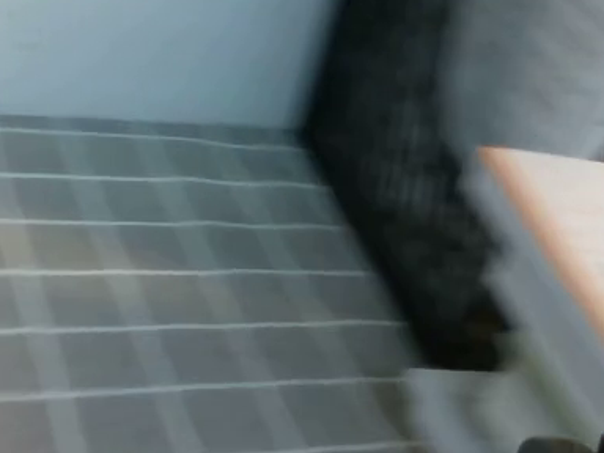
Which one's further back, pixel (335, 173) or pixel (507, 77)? pixel (335, 173)
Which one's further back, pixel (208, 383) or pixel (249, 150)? pixel (249, 150)
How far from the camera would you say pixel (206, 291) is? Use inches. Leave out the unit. 20.1
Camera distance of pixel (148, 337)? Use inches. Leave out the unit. 18.4
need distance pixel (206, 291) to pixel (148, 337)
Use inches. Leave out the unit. 2.1
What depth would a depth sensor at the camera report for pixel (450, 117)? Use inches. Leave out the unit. 20.3
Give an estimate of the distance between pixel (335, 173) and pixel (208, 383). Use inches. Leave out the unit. 8.2
